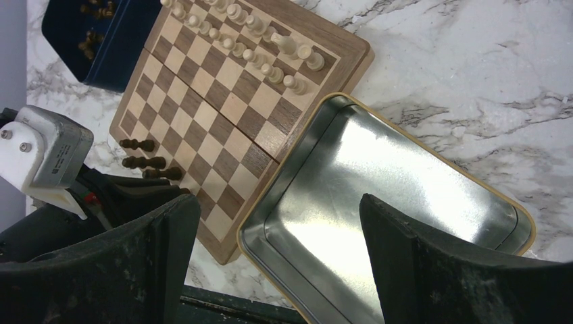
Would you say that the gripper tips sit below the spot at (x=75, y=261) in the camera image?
Nope
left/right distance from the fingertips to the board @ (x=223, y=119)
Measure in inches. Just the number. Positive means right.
-2.7
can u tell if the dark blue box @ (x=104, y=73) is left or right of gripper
left
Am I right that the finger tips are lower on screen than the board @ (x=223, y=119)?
Yep
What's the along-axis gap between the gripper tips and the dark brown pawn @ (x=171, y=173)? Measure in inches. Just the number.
5.7
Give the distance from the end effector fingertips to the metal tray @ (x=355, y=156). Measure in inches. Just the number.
6.4
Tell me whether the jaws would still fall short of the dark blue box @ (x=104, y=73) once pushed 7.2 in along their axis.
Yep
